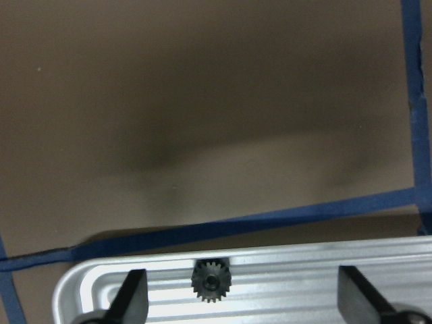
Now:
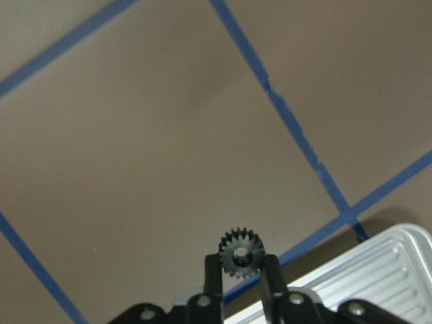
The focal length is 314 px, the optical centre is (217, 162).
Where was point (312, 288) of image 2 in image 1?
[328, 273]
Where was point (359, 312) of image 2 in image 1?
on the gripper
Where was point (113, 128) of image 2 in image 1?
out of view
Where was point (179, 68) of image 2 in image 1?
out of view
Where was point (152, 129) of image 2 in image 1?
out of view
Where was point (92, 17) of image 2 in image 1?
out of view
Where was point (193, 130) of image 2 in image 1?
out of view
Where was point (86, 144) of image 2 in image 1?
out of view
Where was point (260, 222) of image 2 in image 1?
[299, 147]
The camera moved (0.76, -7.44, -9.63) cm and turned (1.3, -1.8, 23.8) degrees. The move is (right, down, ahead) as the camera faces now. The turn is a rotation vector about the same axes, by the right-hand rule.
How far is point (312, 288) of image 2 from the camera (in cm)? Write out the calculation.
Same point in image 1: (328, 273)
Lens distortion: small
With the camera's turn undone = (328, 273) rotated by (-1.3, 1.8, -23.8) degrees = (377, 225)
Disparity in x = 377 - 312 = 65 px
Pixels from centre = 377 - 217 = 160 px
Depth = (focal length * move right - pixels from centre * move ahead) / disparity = (314 * 0.76 - 160 * (-9.63)) / 65 = (238.64 - (-1540.8)) / 65 = 1779.44 / 65 = 27.4 cm
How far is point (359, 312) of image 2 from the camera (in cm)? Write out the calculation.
Same point in image 1: it moves with the camera, so can't triangulate
Depth by eye ~ 10.2 cm
